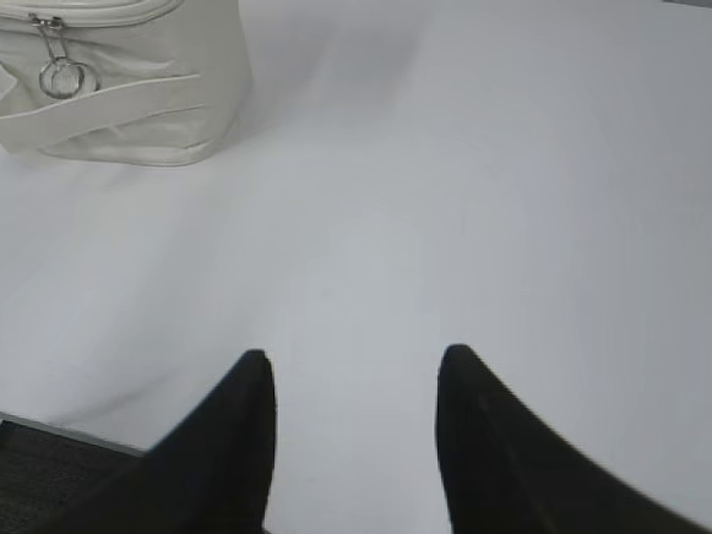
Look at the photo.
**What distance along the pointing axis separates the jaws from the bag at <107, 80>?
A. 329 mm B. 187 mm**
A. 329 mm

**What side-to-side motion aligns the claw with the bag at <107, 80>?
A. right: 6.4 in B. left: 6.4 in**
B. left: 6.4 in

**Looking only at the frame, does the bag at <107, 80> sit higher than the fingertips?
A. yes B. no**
A. yes

